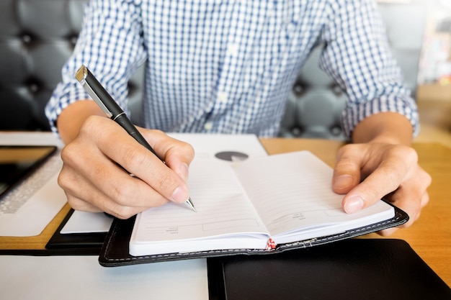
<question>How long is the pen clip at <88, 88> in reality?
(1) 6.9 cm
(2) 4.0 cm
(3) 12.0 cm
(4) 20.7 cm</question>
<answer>(2)</answer>
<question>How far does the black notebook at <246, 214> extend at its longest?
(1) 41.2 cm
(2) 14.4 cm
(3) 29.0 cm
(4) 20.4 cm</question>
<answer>(4)</answer>
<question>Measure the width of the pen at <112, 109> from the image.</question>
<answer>1.1 cm</answer>
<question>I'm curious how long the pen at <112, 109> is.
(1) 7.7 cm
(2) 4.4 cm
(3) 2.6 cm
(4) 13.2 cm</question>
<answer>(4)</answer>
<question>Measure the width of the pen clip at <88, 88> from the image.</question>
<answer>0.5 cm</answer>
